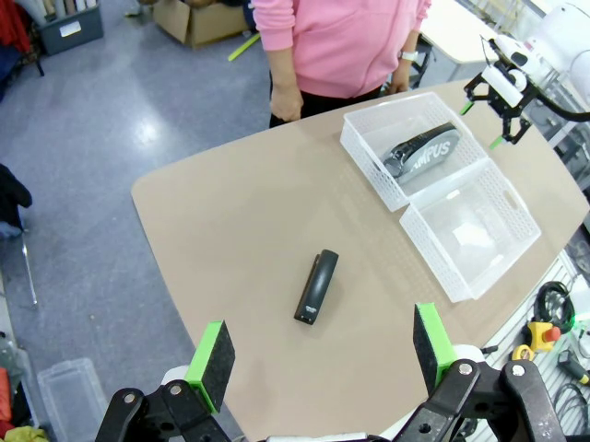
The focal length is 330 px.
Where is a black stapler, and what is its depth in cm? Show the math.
Pixel: (315, 284)
Endpoints: (303, 321), (329, 250)
Apparent span = √((329 − 303)² + (321 − 250)²) = 76 px
Actual span ≈ 11.8 cm
Distance from the camera = focal length × actual span ÷ apparent span = 330 × 11.8 ÷ 76 = 51.2 cm
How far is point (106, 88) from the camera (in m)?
1.81
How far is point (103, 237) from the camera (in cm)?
140.7
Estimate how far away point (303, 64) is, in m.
0.77
